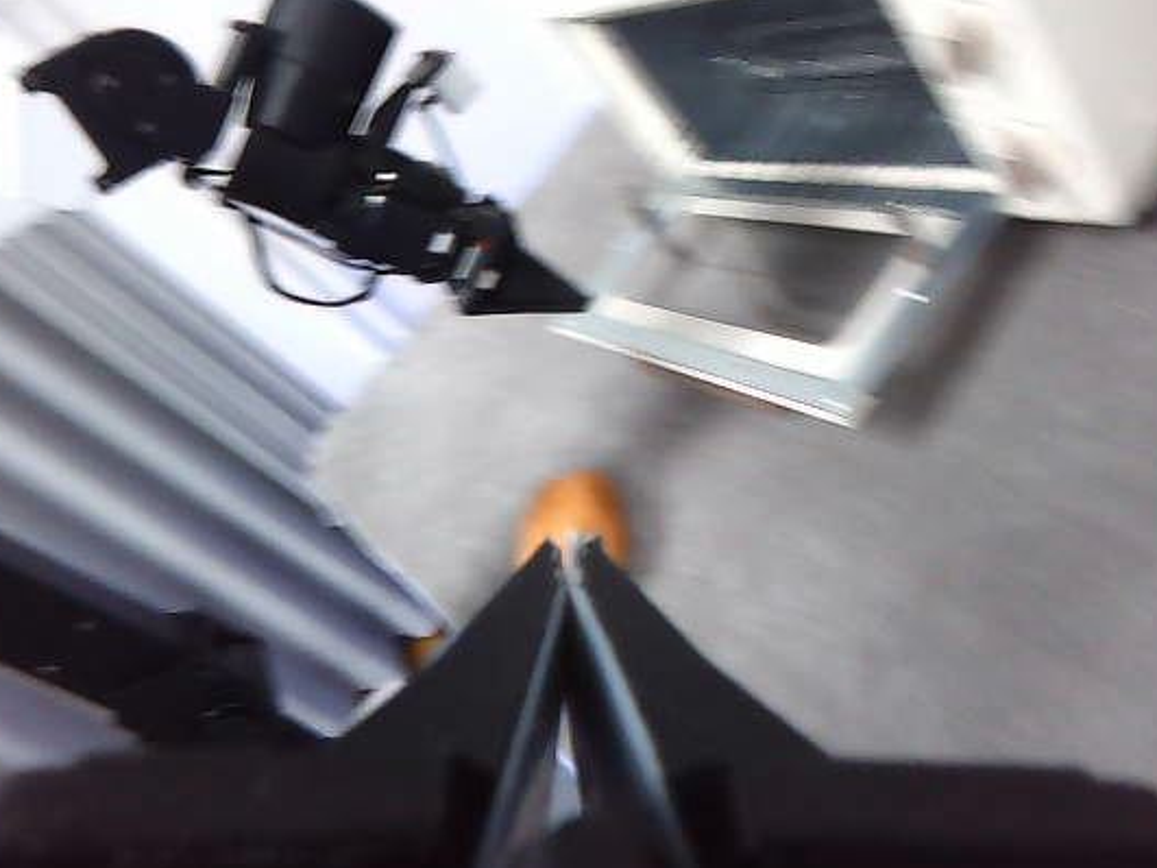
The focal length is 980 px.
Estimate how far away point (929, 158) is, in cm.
56.6
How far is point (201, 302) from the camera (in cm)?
156.5
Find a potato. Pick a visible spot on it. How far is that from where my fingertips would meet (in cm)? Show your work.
Where the fingertips would meet: at (576, 561), depth ≈ 13.4 cm
Potato: at (576, 513), depth ≈ 58.1 cm
Ahead = object depth - fingertip depth = 58.1 - 13.4 = 44.7 cm
Right of the fingertips ≈ -0.1 cm
Down from the fingertips ≈ 5.9 cm
Total distance = sqrt(ahead^2 + right^2 + down^2) = sqrt(44.7^2 + (-0.1)^2 + 5.9^2) = 45.1 cm
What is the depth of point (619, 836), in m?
0.084
